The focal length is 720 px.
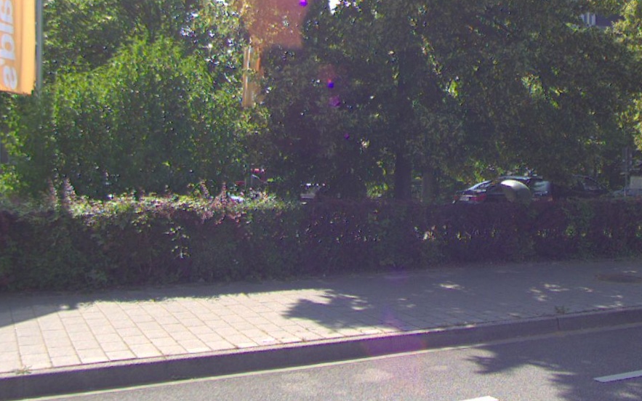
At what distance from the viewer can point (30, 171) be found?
390 inches

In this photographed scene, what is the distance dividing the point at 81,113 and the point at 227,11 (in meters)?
4.19

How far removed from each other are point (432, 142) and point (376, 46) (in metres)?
1.69

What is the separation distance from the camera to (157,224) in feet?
28.2

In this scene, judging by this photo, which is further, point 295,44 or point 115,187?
point 295,44

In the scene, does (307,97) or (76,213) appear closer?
(76,213)

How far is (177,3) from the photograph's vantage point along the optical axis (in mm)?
18295

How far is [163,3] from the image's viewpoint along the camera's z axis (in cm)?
1757

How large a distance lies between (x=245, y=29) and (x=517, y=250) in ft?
18.0

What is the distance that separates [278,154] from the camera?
13.2m

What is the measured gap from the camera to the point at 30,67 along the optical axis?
37.4 feet

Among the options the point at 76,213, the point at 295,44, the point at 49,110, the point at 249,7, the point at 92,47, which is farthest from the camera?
the point at 92,47

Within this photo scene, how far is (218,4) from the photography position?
43.2 ft

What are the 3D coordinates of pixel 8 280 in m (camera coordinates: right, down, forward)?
(-3.42, 0.84, 8.11)

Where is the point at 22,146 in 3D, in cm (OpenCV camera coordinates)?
(-413, -73, 1014)

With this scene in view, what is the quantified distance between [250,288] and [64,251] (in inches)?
83.3

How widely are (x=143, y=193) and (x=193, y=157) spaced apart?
888mm

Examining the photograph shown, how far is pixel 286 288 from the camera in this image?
8380 millimetres

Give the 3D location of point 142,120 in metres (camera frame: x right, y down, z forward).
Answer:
(-2.39, -1.04, 9.72)

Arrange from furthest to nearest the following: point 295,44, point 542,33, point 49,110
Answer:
1. point 542,33
2. point 295,44
3. point 49,110

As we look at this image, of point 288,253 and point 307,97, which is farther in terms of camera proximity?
point 307,97

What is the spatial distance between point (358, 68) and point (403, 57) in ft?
3.84

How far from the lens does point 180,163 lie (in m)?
11.9
